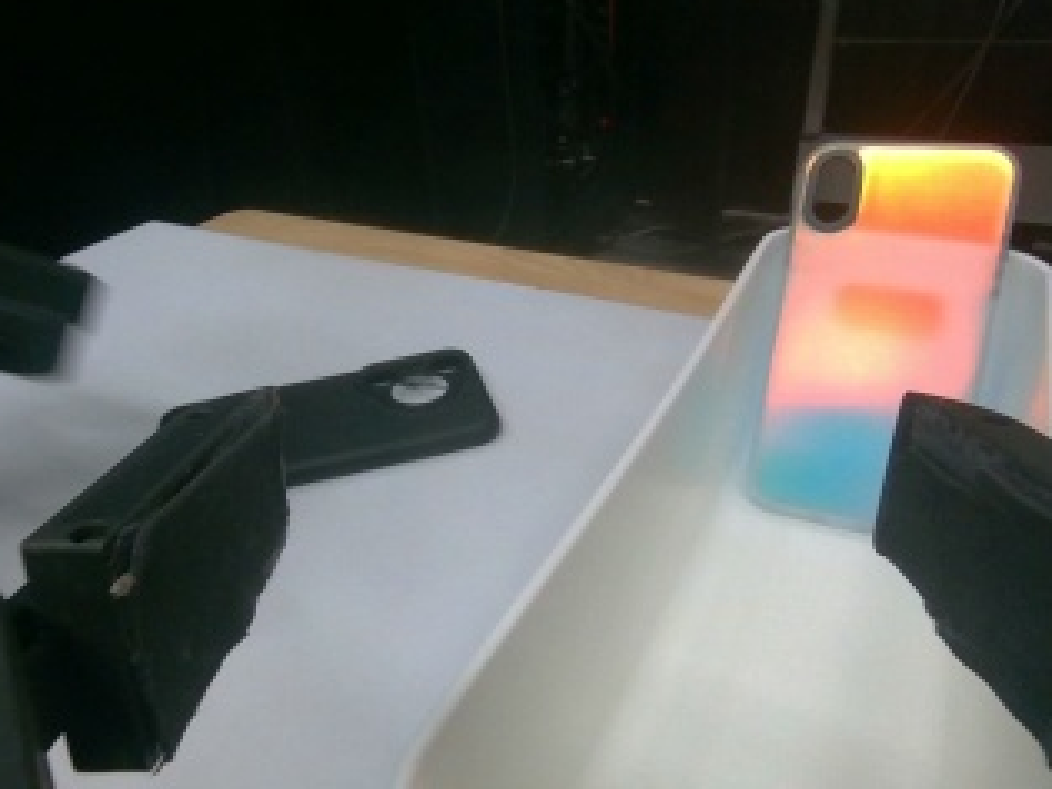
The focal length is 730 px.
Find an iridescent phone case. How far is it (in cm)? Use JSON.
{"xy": [903, 208], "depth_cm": 26.7}
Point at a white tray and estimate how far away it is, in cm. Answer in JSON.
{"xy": [717, 654], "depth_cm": 23.9}
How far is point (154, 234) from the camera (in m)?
0.621
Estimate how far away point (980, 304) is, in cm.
26.4
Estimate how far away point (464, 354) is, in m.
0.392
